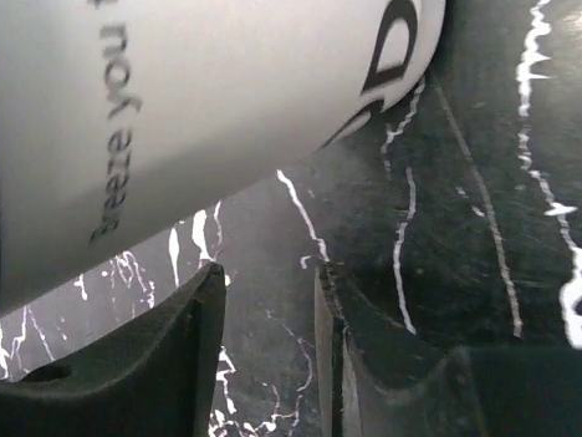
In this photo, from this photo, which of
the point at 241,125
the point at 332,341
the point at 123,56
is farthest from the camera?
the point at 332,341

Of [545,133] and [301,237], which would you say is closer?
[545,133]

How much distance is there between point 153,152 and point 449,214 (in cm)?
8.2

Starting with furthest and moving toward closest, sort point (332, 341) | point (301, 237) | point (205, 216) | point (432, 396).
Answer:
point (205, 216), point (301, 237), point (332, 341), point (432, 396)

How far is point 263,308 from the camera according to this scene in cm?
17.8

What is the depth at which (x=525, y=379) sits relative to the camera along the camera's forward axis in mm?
34

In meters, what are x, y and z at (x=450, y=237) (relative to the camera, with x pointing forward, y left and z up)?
(0.134, -0.040, -0.005)

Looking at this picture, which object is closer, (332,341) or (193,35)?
(193,35)

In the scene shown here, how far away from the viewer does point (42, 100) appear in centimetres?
6.2

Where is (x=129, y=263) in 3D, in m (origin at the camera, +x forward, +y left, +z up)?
(0.219, 0.065, -0.018)

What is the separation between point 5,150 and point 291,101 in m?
0.048

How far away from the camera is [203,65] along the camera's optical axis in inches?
3.01

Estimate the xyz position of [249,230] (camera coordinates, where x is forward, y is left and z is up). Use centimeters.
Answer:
(17.6, 1.3, -0.4)

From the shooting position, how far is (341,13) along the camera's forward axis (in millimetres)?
93

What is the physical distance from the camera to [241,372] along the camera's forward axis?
0.189 metres

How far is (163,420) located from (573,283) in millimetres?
91

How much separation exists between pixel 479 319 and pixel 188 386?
7.2 cm

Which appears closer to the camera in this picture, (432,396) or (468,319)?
(432,396)

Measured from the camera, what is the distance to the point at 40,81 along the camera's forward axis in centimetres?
6.1

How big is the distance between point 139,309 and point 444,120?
146mm

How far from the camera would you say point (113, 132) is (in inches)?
2.79

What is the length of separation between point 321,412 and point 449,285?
62 millimetres

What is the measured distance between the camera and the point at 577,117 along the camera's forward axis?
0.113m
